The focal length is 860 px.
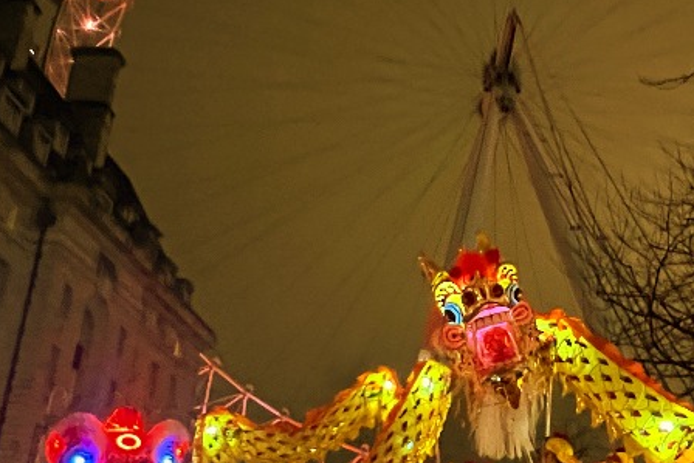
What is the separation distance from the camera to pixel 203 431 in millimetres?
7536

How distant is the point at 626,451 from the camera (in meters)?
5.15

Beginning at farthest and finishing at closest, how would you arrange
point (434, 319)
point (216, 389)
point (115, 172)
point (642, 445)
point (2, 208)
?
point (216, 389) > point (115, 172) > point (2, 208) > point (434, 319) > point (642, 445)

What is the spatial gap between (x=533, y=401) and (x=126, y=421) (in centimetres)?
263

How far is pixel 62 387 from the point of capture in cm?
2632

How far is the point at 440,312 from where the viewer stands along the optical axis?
19.9 feet

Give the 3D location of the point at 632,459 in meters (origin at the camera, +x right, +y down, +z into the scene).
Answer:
(1.77, 1.42, 5.11)

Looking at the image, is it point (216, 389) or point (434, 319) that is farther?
point (216, 389)

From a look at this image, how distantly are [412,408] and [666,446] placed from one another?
1.80 m

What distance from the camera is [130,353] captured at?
106ft

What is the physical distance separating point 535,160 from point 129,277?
2009cm

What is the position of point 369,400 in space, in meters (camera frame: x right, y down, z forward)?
(0.19, 1.30, 6.65)

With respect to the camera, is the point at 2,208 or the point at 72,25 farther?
the point at 2,208

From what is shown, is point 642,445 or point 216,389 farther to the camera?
point 216,389

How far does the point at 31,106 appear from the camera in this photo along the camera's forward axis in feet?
85.7

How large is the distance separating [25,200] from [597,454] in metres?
17.1

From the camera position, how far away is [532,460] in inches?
228

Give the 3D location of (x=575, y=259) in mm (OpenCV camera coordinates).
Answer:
(3650, 443, 13394)

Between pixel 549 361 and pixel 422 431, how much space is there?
3.52ft

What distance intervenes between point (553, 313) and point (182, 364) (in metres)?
33.5

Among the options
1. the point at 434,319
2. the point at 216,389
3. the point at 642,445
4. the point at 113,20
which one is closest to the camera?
the point at 642,445

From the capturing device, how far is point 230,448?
24.4 feet

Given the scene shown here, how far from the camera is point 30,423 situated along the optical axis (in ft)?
79.9
